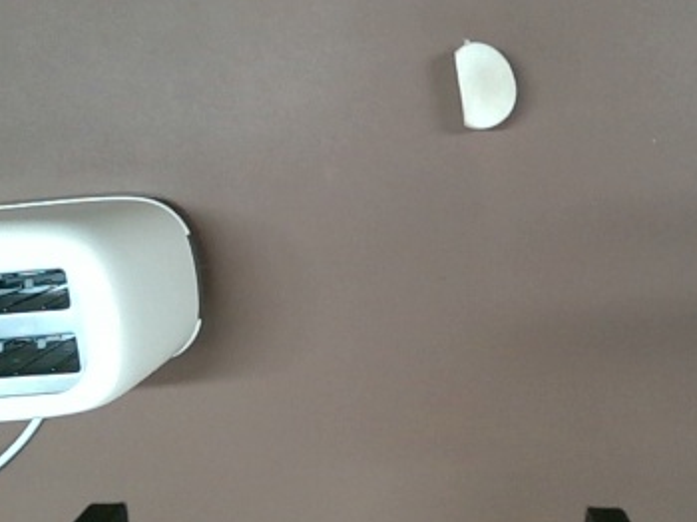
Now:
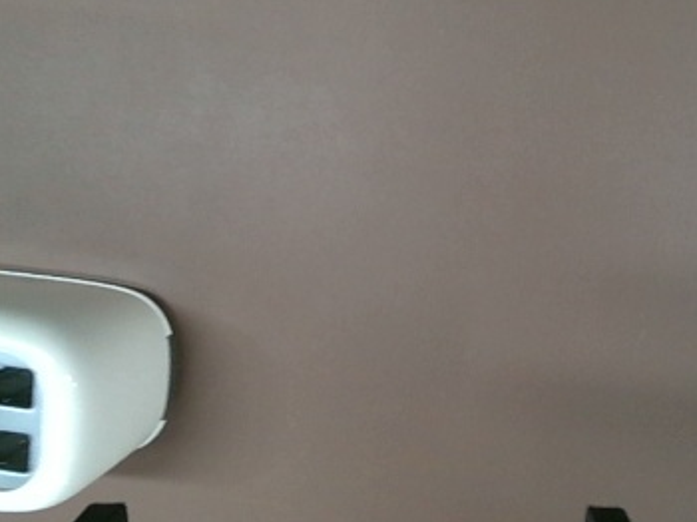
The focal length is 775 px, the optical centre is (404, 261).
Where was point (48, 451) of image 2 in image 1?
[95, 349]
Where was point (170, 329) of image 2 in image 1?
[188, 229]
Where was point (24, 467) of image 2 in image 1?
[76, 367]
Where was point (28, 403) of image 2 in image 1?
[67, 304]
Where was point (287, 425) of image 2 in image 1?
[322, 301]
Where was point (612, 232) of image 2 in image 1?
[606, 43]
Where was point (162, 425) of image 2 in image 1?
[199, 325]
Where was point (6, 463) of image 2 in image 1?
[58, 368]
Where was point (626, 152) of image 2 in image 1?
out of view
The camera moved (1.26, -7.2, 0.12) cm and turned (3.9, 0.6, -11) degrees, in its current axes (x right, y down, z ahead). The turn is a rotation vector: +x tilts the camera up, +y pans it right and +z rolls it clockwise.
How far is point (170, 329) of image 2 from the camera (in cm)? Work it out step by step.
In image 1: (188, 229)
Lens distortion: small
Without the rotation = (188, 229) rotated by (-3.9, -0.6, 11) degrees = (185, 240)
Disparity in y = 240 − 329 = -89 px
Pixels from centre = 240 − 261 = -21 px
Depth = (focal length × move down − pixels from centre × move ahead) ÷ disparity = (775 × (-7.2) − (-21) × 0.12) ÷ (-89) = (-5580 − (-2.52)) ÷ (-89) = -5577.48 ÷ (-89) = 62.7 cm
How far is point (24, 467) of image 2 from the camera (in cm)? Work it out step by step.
In image 1: (76, 367)
Lens distortion: small
Without the rotation = (76, 367) rotated by (-3.9, -0.6, 11) degrees = (44, 355)
Disparity in y = 355 − 467 = -112 px
Pixels from centre = 355 − 261 = 94 px
Depth = (focal length × move down − pixels from centre × move ahead) ÷ disparity = (775 × (-7.2) − 94 × 0.12) ÷ (-112) = (-5580 − 11.28) ÷ (-112) = -5591.28 ÷ (-112) = 49.9 cm
